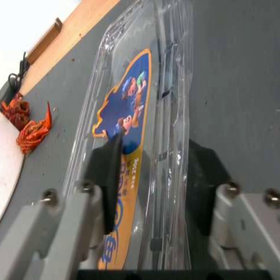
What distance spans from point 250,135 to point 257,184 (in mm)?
24

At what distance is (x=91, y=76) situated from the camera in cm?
28.9

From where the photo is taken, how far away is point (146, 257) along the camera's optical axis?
0.355 feet

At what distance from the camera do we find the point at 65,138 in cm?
25.6

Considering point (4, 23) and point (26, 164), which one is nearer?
point (26, 164)

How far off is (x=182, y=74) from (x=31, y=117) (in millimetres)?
341

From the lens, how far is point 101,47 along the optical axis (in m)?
0.309

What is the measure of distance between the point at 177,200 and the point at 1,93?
0.681 metres

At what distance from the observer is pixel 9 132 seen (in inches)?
11.82

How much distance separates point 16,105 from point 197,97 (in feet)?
1.249

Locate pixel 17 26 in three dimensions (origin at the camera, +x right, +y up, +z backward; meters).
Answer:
(-0.383, 0.267, -0.572)

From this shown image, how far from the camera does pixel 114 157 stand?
10.0cm

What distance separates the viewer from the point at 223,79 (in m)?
0.146

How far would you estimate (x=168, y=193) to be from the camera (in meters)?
0.115

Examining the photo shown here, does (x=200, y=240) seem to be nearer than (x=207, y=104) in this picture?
Yes

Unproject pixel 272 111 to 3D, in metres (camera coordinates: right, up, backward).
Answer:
(0.080, 0.013, -0.116)

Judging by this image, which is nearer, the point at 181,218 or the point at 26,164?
the point at 181,218
